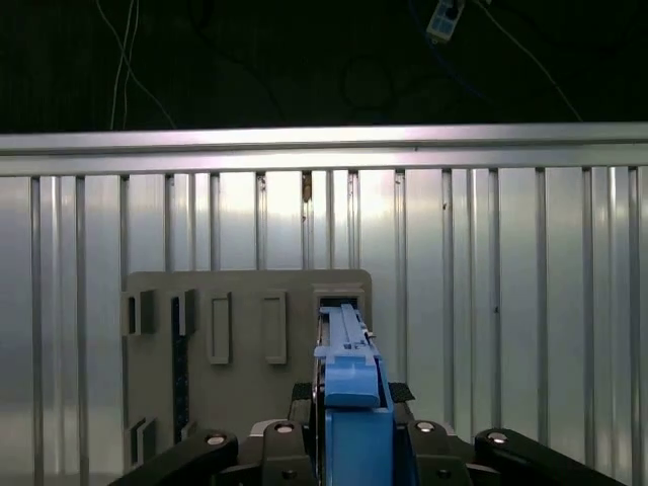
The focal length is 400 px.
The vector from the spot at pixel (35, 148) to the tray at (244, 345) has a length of 25.2 cm.
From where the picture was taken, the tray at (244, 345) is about 33.4 cm away.
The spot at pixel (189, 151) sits 34.7 cm from the camera.
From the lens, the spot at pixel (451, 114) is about 114.4 cm away.
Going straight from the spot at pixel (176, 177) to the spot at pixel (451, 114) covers 99.1 cm.
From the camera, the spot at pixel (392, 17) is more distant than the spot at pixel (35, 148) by 80.2 cm.
